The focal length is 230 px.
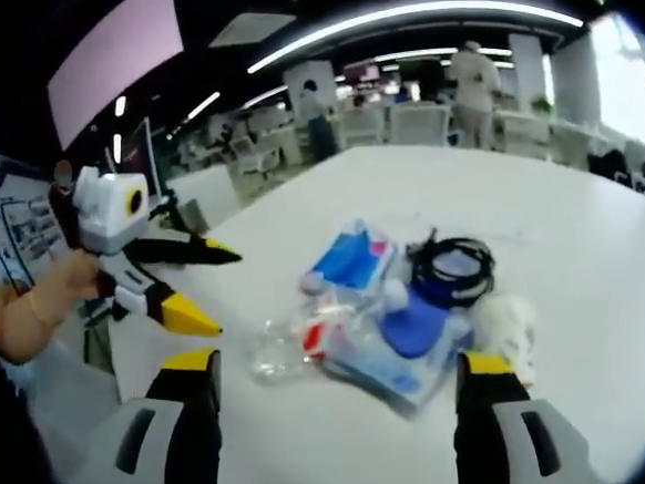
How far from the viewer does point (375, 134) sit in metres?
2.612

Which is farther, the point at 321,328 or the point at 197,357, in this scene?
the point at 321,328

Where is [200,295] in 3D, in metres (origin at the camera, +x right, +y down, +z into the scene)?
(-0.224, 0.094, 0.379)

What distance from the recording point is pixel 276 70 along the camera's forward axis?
4.298 metres

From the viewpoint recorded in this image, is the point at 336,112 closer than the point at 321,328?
No

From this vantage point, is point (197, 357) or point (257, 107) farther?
point (257, 107)

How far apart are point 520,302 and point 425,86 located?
317.6 centimetres

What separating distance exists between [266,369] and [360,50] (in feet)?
19.099

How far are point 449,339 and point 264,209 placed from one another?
0.559 meters

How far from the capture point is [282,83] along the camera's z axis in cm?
448.9

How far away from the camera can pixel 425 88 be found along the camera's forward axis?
2.310 metres

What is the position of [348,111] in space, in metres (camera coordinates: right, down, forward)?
(0.293, -1.583, 2.512)

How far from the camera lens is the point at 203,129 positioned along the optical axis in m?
4.663

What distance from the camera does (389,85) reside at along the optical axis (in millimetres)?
2958

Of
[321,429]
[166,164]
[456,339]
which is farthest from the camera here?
[166,164]

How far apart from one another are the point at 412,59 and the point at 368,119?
3.637ft

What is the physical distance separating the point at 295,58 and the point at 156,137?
145.60 inches

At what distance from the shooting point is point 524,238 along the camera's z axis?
28.0 cm

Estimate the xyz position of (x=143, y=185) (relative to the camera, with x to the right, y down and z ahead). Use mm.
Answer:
(-177, -57, 177)

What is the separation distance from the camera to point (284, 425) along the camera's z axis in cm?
17.0

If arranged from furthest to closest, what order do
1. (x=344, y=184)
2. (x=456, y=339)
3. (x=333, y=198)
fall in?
(x=344, y=184) > (x=333, y=198) > (x=456, y=339)

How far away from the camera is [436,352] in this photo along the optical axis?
0.617ft

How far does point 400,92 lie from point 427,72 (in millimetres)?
785
